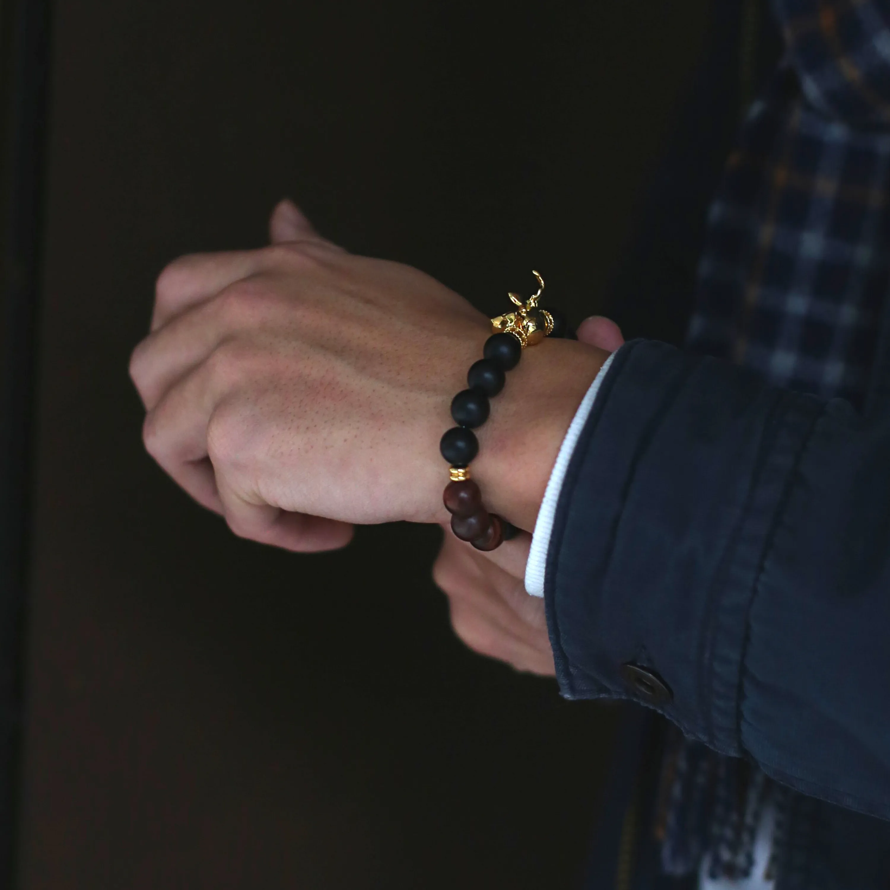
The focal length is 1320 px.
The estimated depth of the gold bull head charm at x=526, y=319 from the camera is 37.4 centimeters.
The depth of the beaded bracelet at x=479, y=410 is 35.1 centimeters.
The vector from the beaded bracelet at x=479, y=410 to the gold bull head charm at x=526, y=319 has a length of 3.8 centimeters.
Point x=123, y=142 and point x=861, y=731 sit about 32.8 centimeters from each other.
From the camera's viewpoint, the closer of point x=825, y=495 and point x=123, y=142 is point x=825, y=495.
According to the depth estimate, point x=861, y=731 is 31.6 centimeters from the camera.
